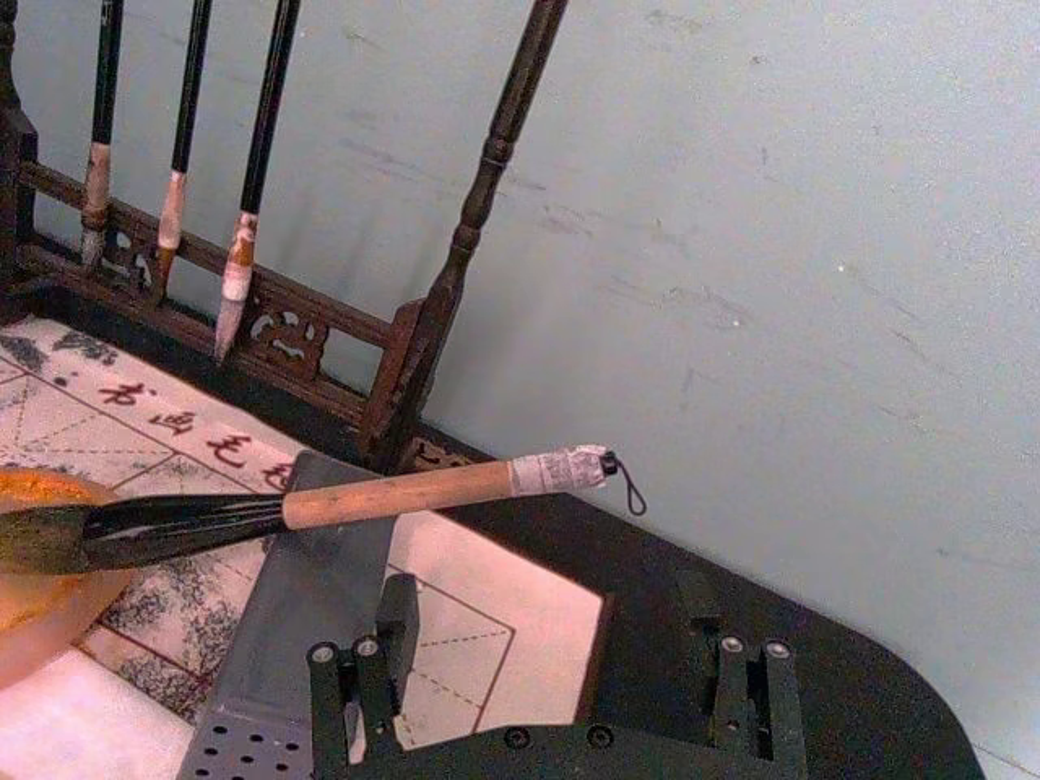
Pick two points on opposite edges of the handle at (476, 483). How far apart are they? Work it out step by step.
Actual span ~ 11.1 cm
Edges: (283, 514), (602, 464)
Span in the image = sqrt((602 - 283)**2 + (514 - 464)**2) = 323 px
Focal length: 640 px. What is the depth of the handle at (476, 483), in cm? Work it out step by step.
Distance = focal length * actual span / span in the image = 640 * 11.1 / 323 = 22.0 cm
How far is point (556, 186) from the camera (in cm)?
38.5
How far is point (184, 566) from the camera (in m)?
0.281
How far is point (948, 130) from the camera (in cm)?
32.2
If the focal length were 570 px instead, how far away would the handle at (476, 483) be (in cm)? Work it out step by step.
Distance = focal length * actual span / span in the image = 570 * 11.1 / 323 = 19.6 cm
